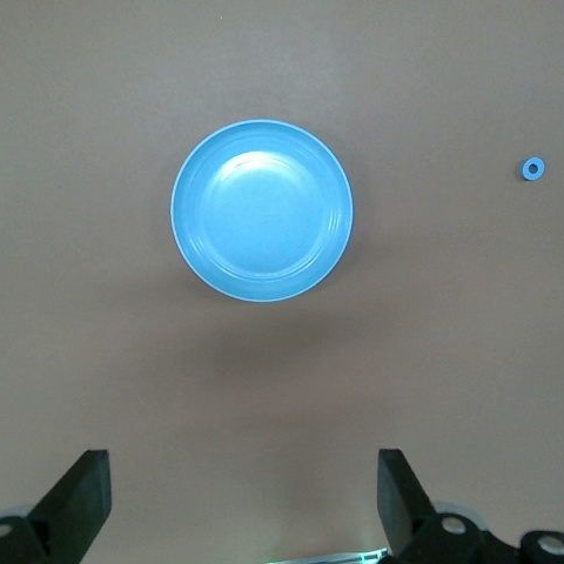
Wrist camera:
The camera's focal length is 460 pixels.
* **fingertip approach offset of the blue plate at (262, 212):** 358 mm
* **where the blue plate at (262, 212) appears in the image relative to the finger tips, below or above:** above
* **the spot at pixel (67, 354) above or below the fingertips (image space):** above
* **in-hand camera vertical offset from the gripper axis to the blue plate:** 115 mm up
